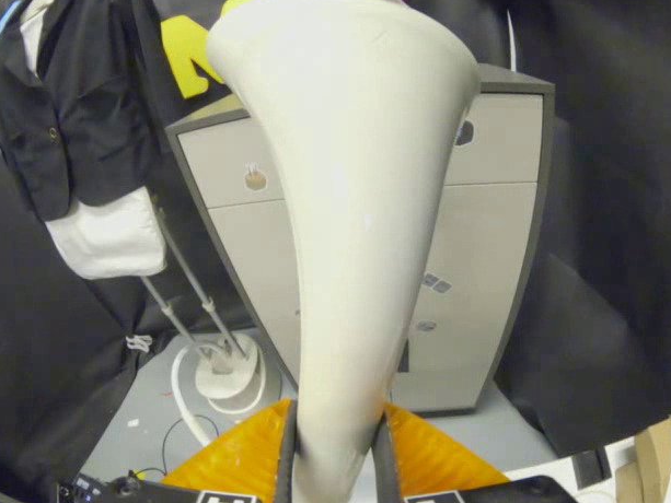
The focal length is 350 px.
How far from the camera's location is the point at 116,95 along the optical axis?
0.20 m

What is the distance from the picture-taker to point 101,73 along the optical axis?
186mm

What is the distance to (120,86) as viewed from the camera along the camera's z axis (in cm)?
19.5

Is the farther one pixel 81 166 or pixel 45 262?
pixel 45 262

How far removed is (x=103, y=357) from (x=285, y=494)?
2.927 ft

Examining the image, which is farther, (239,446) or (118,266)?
(118,266)

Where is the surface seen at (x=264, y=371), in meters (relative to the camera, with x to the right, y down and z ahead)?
(-0.110, 0.211, 0.507)

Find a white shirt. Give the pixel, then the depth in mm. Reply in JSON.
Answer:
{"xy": [115, 238], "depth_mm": 282}

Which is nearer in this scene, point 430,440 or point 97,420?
point 430,440

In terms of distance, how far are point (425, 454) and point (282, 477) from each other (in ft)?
0.14

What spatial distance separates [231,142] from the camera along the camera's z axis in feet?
0.65

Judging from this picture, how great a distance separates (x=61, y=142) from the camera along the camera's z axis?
0.21m

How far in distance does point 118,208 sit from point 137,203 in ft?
0.08

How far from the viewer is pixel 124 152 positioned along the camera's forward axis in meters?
0.23

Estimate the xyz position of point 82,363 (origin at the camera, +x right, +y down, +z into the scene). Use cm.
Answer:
(-63.5, 31.3, 66.6)

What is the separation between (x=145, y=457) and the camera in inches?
18.60

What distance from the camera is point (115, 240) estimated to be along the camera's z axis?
11.13 inches

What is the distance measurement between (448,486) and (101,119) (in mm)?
318
